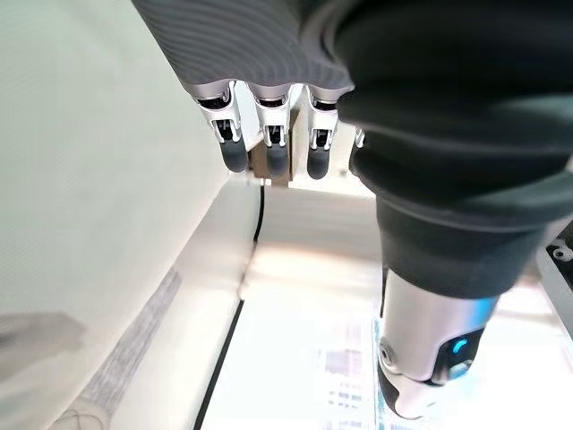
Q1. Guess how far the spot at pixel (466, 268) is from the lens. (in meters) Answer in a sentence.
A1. The range from the camera to the spot at pixel (466, 268) is 0.058m.

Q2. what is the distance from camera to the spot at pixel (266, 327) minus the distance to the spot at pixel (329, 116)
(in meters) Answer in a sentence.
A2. How much farther the spot at pixel (266, 327) is than the spot at pixel (329, 116) from the camera: 1.521m.

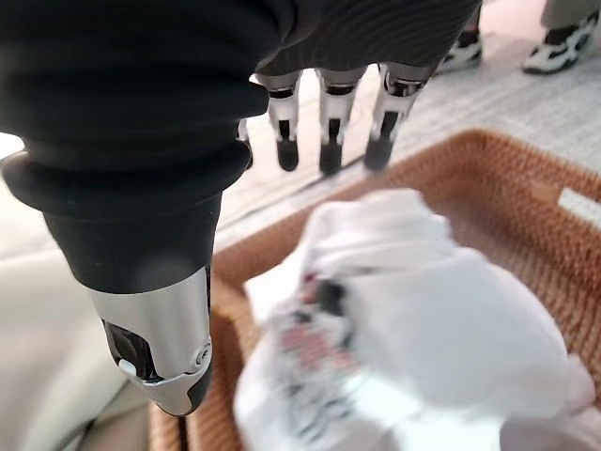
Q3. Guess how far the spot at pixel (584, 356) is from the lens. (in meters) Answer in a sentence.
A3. The range from the camera to the spot at pixel (584, 356) is 0.255m.

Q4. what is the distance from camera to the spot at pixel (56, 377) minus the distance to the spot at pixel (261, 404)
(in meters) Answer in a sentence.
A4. How much farther the spot at pixel (56, 377) is than the spot at pixel (261, 404) from the camera: 0.062m.

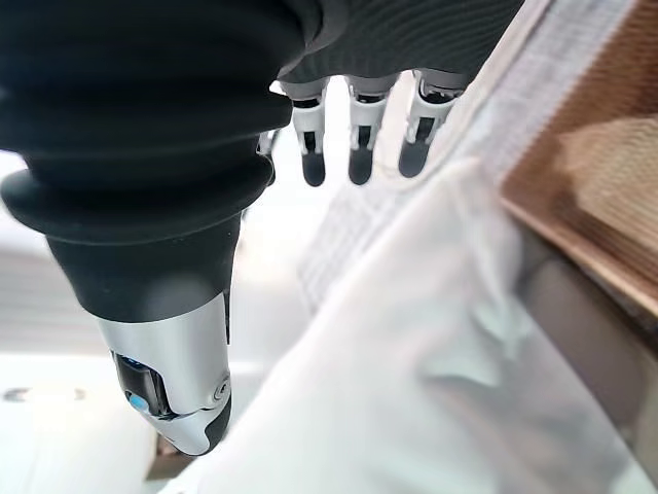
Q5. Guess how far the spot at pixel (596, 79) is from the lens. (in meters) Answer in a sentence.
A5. The range from the camera to the spot at pixel (596, 79) is 0.377m.

